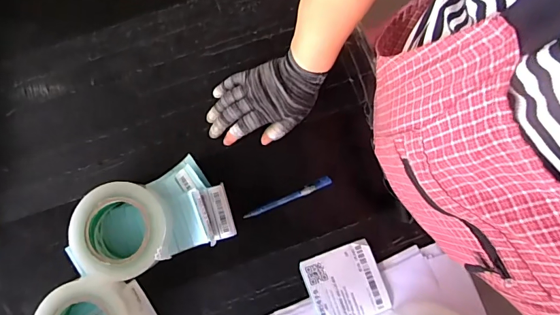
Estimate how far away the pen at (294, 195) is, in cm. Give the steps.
Edges: (244, 219), (331, 178)
Physical size across the view ≈ 13.7 cm
Size in the image = √((331 - 244)² + (219 - 178)²) = 96 px
Focal length ≈ 390 px
Distance from the camera = focal length · physical size / size in the image = 390 · 13.7 / 96 = 55.7 cm
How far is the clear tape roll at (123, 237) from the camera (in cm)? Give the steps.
Edges: (68, 229), (168, 229)
Physical size across the view ≈ 13.4 cm
Size in the image = 168 - 68 = 100 px
Distance from the camera = focal length · physical size / size in the image = 390 · 13.4 / 100 = 52.3 cm
